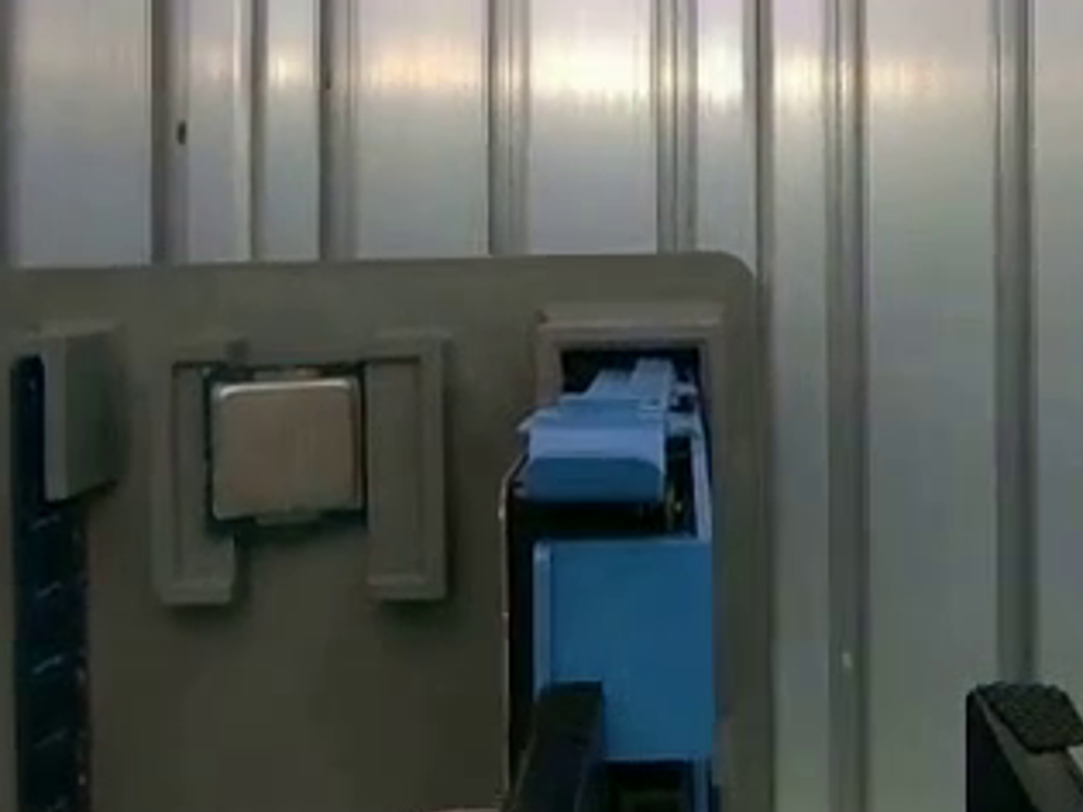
Question: Dragging both straight at the camera, does the disk located at (627, 562) reach it before the blue memory stick located at (46, 579)?
Options: no | yes
Answer: yes

Question: Would moving the gripper rightward in the image take it from the blue memory stick located at (46, 579) toward the square processor chip located at (290, 445)?
Options: no | yes
Answer: yes

Question: If the right half of the photo were blacked out, could you still see the square processor chip located at (290, 445)?
Options: no | yes
Answer: yes

Question: To push the disk located at (627, 562) away from the blue memory stick located at (46, 579), which side of the disk located at (627, 562) does my hand go on, right or left, from the camera's view?
Options: left | right
Answer: left

Question: If this scene were split into depth-ordered layers for compositing, would the layer for the blue memory stick located at (46, 579) sit above the layer for the disk located at (627, 562)?
Options: yes | no
Answer: no

